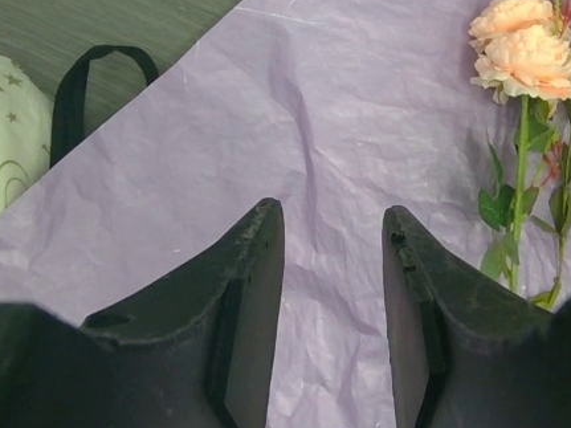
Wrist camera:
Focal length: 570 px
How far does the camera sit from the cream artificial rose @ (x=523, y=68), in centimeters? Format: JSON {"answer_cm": 39.5}
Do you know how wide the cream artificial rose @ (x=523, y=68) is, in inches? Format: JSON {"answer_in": 1.8}
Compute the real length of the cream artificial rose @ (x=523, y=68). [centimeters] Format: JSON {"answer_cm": 6.5}
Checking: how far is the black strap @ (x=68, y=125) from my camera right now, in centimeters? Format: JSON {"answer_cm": 34.5}
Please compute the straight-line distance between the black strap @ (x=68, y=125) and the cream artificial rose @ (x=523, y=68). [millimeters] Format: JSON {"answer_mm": 299}
